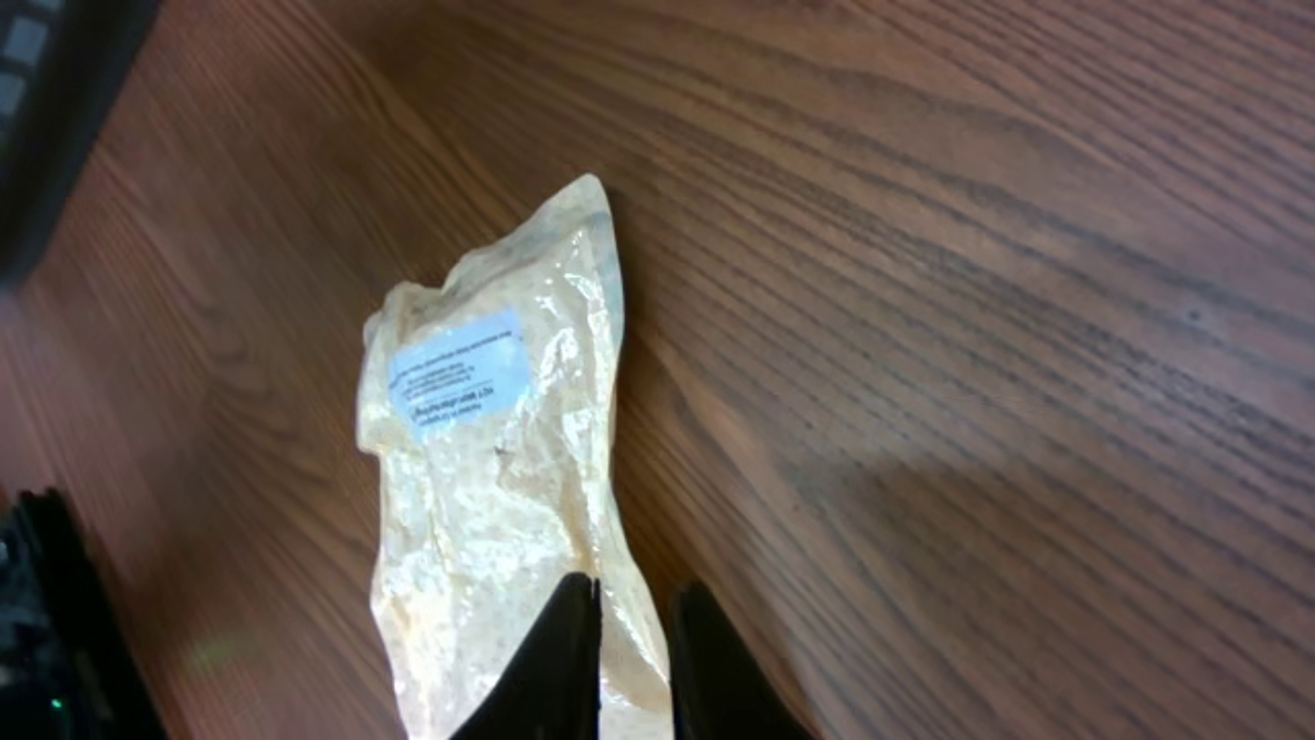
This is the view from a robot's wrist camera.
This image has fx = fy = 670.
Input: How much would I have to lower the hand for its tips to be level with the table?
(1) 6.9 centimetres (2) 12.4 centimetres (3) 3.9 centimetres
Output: (2)
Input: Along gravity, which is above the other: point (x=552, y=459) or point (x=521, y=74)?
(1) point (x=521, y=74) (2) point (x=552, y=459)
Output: (2)
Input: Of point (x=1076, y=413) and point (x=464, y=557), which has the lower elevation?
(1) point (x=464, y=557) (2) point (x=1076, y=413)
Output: (2)
